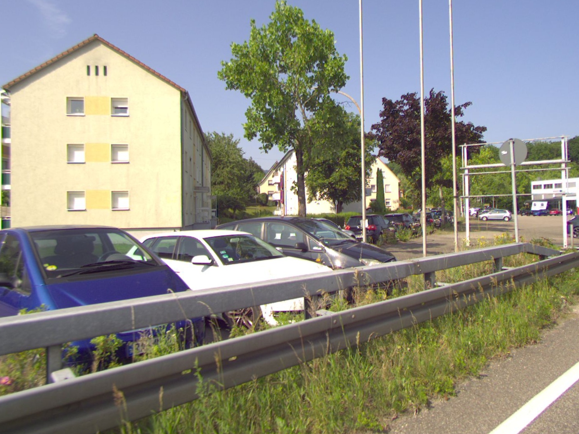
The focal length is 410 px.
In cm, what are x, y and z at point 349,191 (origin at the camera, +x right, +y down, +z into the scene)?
(645, -258, 4384)

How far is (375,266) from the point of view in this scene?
287 inches

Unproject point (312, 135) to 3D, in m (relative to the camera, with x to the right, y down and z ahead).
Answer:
(0.67, -2.32, 12.08)

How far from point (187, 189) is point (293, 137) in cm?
1662

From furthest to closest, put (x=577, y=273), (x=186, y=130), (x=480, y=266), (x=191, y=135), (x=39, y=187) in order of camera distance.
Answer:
(x=191, y=135)
(x=186, y=130)
(x=39, y=187)
(x=577, y=273)
(x=480, y=266)

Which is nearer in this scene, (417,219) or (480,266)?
(480,266)

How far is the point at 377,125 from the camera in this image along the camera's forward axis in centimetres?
2785

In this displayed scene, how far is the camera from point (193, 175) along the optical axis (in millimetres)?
31215

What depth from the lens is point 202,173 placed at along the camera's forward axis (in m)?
41.7

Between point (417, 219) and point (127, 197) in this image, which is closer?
point (127, 197)

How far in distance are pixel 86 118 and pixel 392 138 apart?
63.6 ft

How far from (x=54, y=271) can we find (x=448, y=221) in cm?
3573

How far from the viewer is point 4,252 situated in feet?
15.4

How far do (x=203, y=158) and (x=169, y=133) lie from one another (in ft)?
61.6

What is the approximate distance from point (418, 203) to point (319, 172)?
1729 centimetres

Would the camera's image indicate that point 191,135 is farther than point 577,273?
Yes

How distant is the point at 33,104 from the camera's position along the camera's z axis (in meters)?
22.6

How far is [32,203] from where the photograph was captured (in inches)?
893

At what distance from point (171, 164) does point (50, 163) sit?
262 inches

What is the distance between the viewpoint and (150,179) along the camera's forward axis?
2351 cm

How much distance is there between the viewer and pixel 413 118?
28960 mm

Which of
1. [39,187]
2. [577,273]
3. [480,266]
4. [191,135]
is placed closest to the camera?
[480,266]

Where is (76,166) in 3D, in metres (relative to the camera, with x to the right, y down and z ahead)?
(-12.01, -2.77, 22.98)
